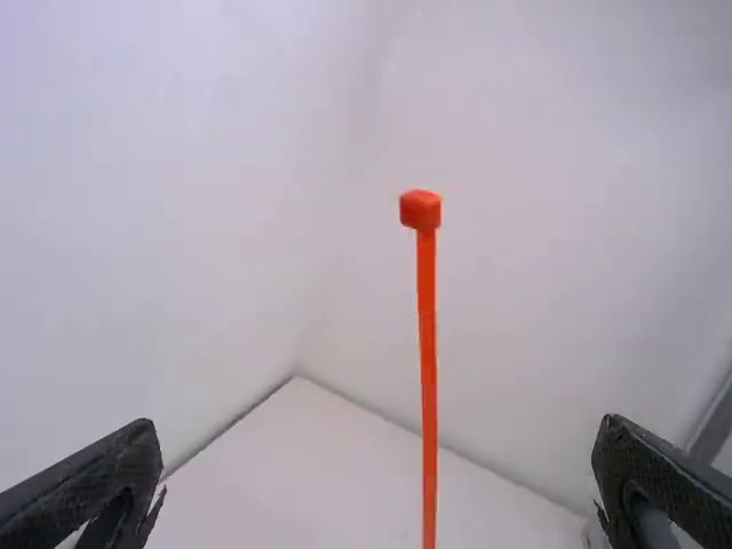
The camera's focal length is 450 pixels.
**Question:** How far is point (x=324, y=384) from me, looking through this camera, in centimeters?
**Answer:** 104.6

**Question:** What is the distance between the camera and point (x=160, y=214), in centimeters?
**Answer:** 48.8

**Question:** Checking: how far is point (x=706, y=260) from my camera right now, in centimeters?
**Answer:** 75.8

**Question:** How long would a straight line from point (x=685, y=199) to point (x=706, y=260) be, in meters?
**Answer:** 0.110

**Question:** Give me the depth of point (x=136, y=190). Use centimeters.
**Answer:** 44.7

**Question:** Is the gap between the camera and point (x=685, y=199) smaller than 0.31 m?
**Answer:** no

